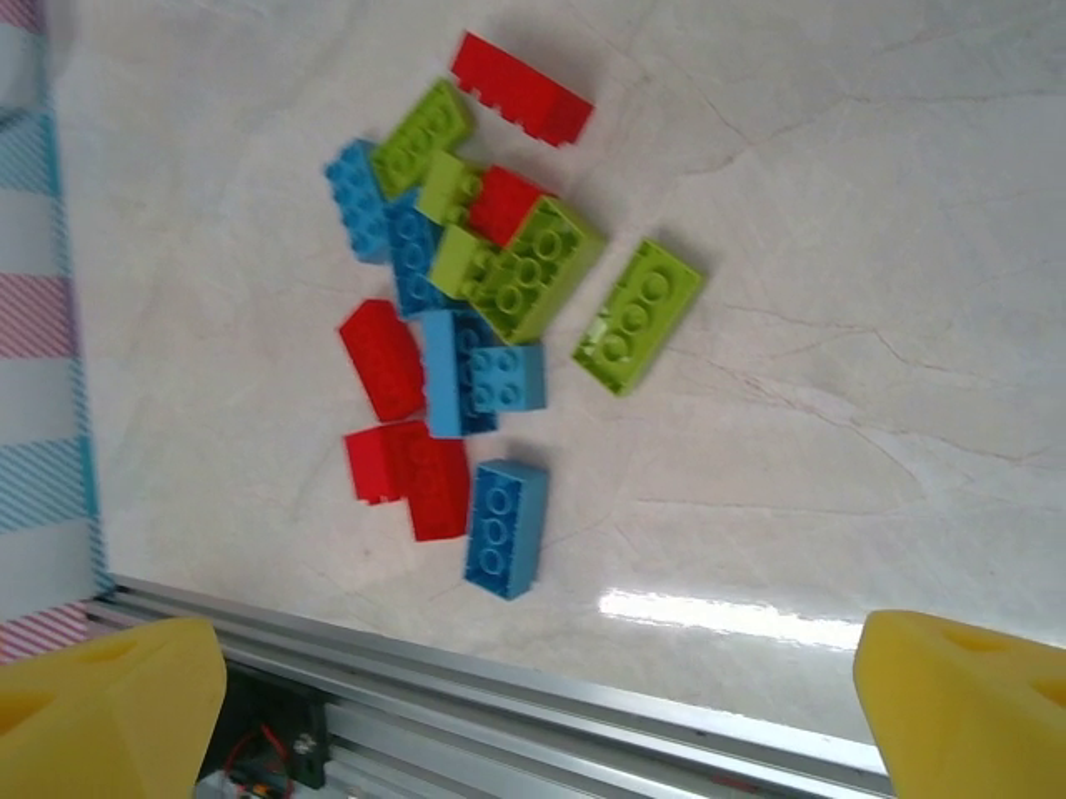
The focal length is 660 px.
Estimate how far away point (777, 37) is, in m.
0.25
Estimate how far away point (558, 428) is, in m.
0.32
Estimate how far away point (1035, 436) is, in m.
0.21
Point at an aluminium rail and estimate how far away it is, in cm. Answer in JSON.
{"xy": [500, 708], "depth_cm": 36.8}
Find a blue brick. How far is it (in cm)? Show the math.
Pixel: (505, 528)
Edge pixels: (499, 595), (513, 461)
Span in the image = √((513 - 499)² + (595 - 461)²) = 135 px
Physical span ≈ 6.8 cm
Distance = focal length × physical span / span in the image = 660 × 6.8 / 135 = 33.2 cm
